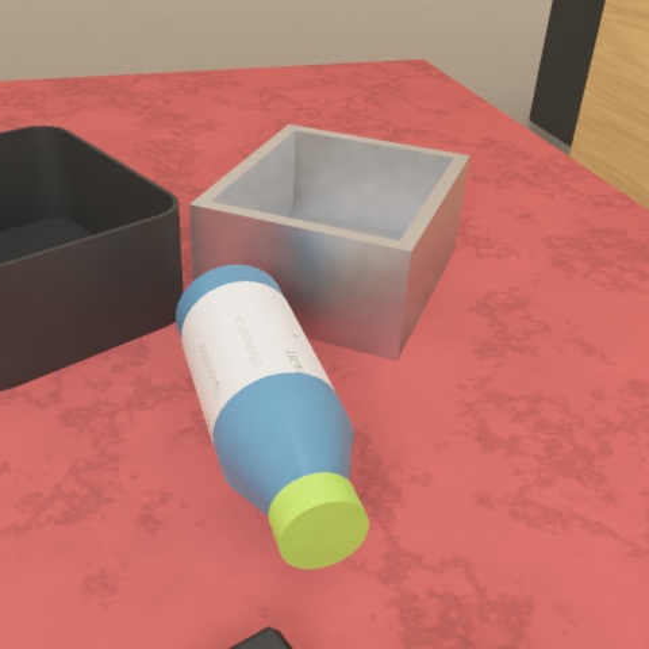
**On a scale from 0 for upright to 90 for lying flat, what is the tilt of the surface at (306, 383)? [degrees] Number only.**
71

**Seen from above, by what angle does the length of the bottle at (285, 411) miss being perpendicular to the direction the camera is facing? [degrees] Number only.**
72

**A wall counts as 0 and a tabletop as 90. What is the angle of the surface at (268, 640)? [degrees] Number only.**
89

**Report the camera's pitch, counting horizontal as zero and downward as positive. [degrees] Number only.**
33

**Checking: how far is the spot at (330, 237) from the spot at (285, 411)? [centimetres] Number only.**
11.2

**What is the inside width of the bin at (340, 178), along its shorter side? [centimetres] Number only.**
9.3

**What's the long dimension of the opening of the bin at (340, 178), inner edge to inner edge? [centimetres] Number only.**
10.7

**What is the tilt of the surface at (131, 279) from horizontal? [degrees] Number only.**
90

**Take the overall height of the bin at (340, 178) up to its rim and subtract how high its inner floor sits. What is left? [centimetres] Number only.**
5.1

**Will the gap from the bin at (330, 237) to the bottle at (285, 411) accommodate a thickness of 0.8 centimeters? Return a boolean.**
true

